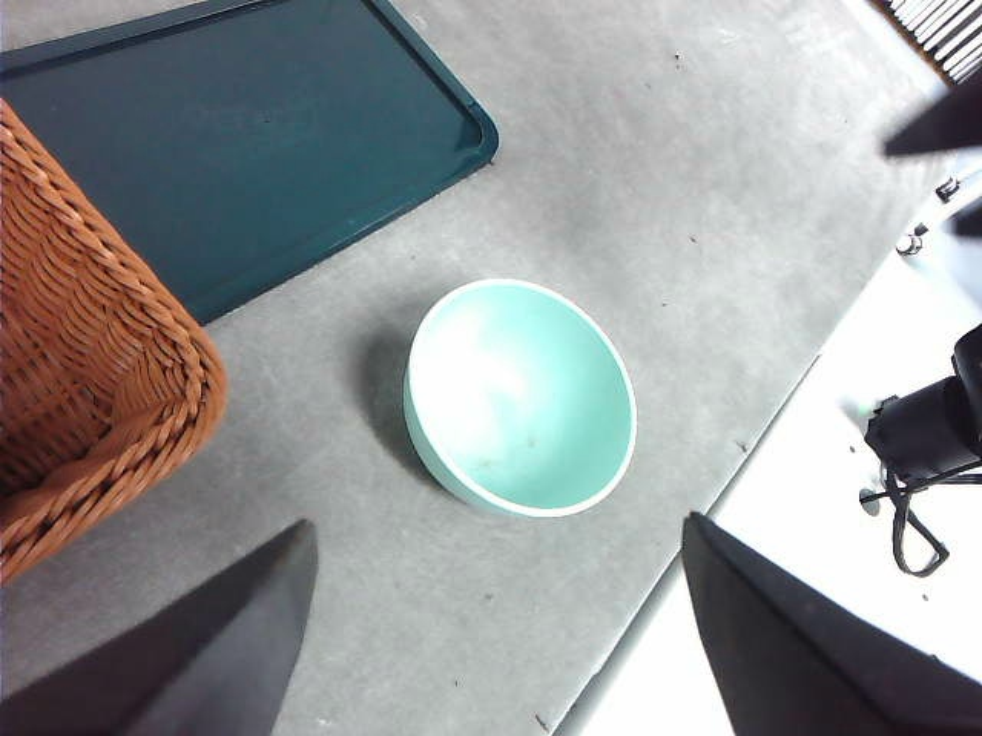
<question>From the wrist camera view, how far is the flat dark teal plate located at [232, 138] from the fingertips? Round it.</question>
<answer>Approximately 33 centimetres</answer>
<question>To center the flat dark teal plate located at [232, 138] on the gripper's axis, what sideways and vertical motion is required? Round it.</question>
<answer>Left 15 centimetres; up 6 centimetres</answer>
